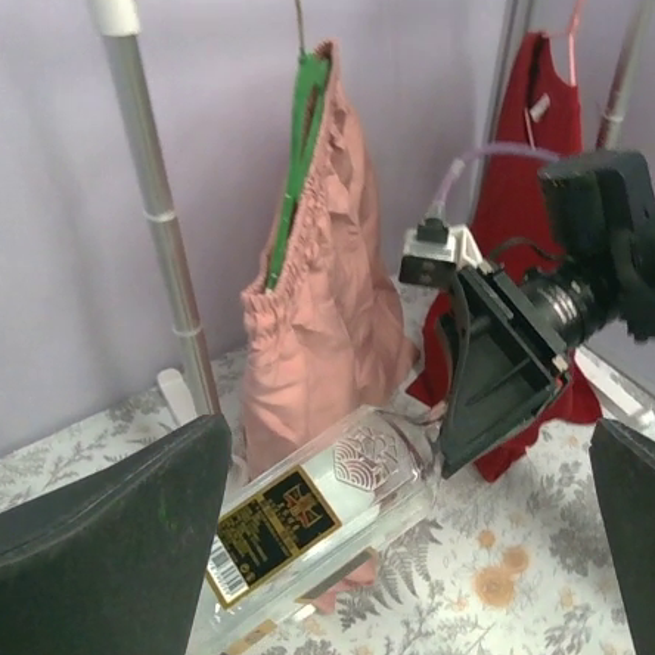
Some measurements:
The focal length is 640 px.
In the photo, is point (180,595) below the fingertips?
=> Yes.
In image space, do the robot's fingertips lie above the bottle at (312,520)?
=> Yes.
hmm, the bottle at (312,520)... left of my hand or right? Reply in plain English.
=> The bottle at (312,520) lies to the gripper's left.
